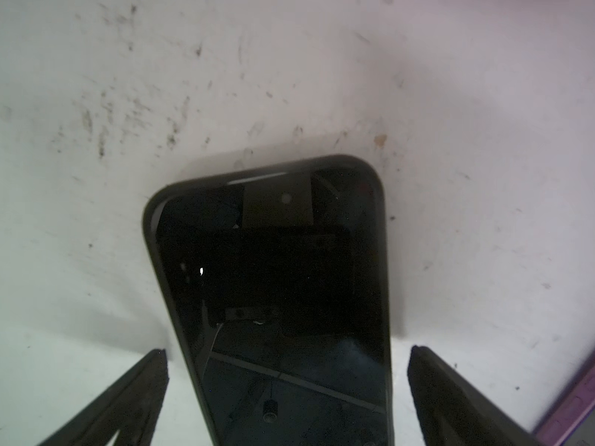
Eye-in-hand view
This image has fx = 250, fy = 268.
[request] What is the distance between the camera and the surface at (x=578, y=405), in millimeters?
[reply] ~116 mm
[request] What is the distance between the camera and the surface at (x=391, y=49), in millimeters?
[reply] ~76 mm
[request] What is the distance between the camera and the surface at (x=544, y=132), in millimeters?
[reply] ~85 mm
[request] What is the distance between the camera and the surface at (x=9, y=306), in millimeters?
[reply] ~91 mm
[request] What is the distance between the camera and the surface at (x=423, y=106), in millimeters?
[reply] ~81 mm
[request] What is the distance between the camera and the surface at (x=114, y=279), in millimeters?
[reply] ~91 mm
